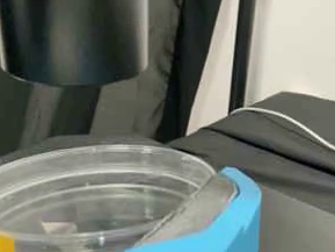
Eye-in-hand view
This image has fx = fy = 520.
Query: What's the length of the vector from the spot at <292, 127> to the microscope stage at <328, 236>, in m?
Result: 0.607
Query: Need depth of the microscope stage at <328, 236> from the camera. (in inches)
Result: 8.6
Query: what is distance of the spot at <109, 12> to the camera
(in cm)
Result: 14.5
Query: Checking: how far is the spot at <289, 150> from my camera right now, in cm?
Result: 73.9
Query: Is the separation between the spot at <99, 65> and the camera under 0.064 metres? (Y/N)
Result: N
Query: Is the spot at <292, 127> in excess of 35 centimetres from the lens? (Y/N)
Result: Y
